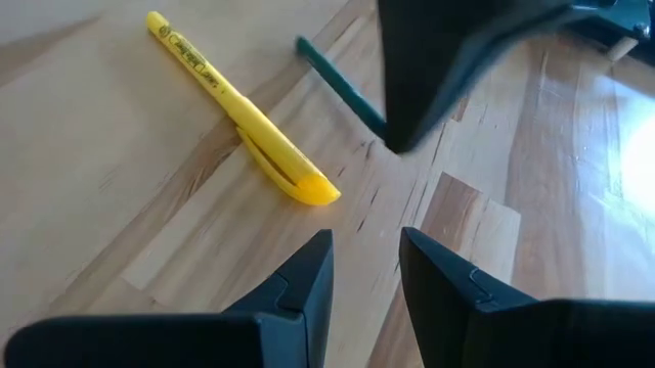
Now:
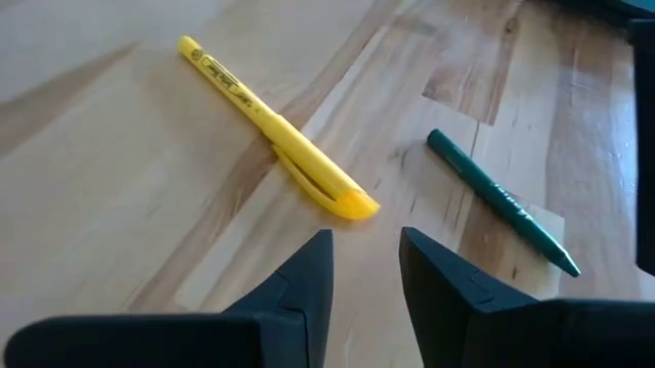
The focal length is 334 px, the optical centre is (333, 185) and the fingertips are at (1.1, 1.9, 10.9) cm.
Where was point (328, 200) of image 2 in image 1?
[290, 185]
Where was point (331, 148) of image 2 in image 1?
[296, 134]
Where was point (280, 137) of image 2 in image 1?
[246, 120]
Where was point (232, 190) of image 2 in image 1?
[193, 170]
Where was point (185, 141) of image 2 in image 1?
[147, 118]
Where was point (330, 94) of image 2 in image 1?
[299, 81]
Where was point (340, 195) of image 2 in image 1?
[302, 181]
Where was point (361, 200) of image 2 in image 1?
[323, 187]
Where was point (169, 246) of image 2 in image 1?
[120, 223]
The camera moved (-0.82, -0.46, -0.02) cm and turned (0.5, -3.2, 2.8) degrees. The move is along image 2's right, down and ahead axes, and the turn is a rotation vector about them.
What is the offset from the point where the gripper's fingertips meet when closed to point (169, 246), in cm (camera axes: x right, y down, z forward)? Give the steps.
Match in image 1: (120, 223)
Lens distortion: small
With the camera's turn undone = (120, 223) rotated by (-0.5, 3.2, -2.8) degrees = (147, 234)
Shift in x = 147 − 169 = -22 px
Pixels from centre = 147 − 333 = -186 px
Depth = (focal length × move right − pixels from centre × move ahead) ÷ shift = (334 × (-0.82) − (-186) × (-0.02)) ÷ (-22) = (-273.88 − 3.72) ÷ (-22) = -277.6 ÷ (-22) = 12.6 cm
Right of the camera = (x − centre x) × depth ÷ focal length = (169 − 333) × 12.6 ÷ 334 = -6.2 cm
Down from the camera = (y − centre y) × depth ÷ focal length = (246 − 185) × 12.6 ÷ 334 = 2.3 cm
From the fingertips = (right, down, depth) − fingertips = (-6.2, 2.3, 12.6) − (1.1, 1.9, 10.9) = (-7.3, 0.4, 1.7) cm
Between the fingers? no
